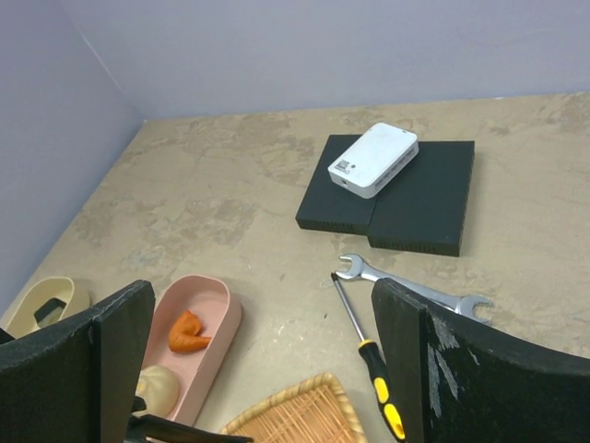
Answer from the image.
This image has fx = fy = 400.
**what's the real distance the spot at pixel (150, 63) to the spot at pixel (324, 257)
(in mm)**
536 millimetres

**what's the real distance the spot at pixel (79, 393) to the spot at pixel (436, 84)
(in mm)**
626 millimetres

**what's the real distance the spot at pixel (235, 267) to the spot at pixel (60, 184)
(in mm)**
437 millimetres

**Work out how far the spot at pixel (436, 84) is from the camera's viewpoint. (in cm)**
60.4 centimetres

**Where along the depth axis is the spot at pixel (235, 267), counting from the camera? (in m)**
0.540 metres

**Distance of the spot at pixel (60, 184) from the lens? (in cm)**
73.5 centimetres

